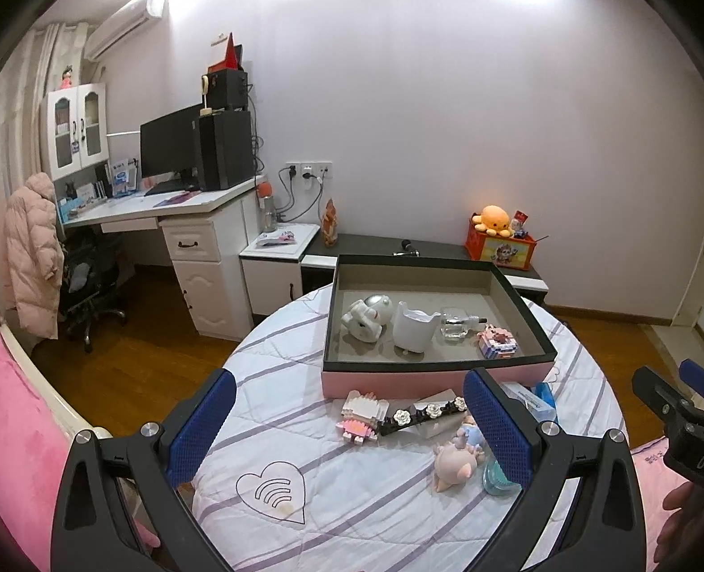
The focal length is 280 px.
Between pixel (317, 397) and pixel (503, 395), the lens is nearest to pixel (503, 395).
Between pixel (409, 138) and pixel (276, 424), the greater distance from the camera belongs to pixel (409, 138).
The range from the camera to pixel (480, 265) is 17.7 in.
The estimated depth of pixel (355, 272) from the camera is 18.1 in.
